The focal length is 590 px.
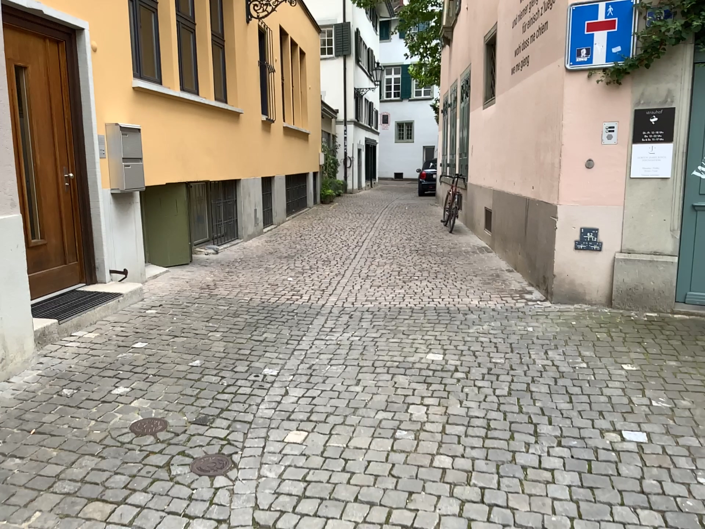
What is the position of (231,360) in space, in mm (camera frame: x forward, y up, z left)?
(4102, -672, 806)

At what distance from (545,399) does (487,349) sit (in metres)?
0.91

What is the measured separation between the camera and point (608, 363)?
3.87 meters

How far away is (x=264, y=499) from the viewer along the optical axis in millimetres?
2477

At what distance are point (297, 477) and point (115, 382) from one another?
5.13 ft

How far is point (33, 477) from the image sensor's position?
8.41 ft

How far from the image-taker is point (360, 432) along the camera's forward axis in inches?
120

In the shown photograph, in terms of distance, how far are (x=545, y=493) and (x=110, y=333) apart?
3.39 m

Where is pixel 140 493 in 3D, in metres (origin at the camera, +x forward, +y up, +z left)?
(2.49, -0.97, 0.88)

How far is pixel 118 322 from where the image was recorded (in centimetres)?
481

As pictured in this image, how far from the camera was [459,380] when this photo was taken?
12.1ft

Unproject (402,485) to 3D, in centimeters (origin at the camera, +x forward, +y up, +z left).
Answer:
(255, -96, -24)

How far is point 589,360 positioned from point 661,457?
4.07 ft

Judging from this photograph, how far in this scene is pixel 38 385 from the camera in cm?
350

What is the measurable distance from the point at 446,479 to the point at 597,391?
1.35 m

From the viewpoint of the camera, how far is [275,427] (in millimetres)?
3121

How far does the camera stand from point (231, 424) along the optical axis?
3148mm
